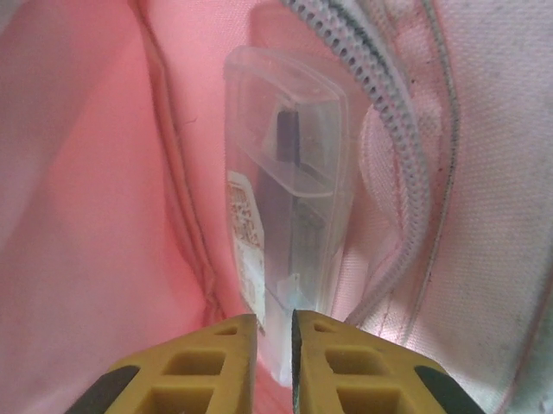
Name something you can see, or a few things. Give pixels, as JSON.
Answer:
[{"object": "clear plastic rectangular case", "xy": [289, 216]}]

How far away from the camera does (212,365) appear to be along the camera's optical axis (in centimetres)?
7.2

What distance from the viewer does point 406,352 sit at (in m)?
0.07

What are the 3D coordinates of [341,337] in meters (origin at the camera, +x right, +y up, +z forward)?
(0.015, -0.029, 0.075)

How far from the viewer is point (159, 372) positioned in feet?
0.20

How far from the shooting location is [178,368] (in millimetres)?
70

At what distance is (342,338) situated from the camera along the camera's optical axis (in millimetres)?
75

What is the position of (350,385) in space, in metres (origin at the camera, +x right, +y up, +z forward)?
(0.013, -0.031, 0.058)

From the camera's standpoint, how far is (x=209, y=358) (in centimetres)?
7.2

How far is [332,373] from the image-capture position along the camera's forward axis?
61 millimetres

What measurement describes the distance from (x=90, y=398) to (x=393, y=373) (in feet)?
0.17

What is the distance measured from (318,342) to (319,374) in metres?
0.01

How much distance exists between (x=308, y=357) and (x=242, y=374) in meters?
0.01

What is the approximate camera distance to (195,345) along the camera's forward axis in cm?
7.2
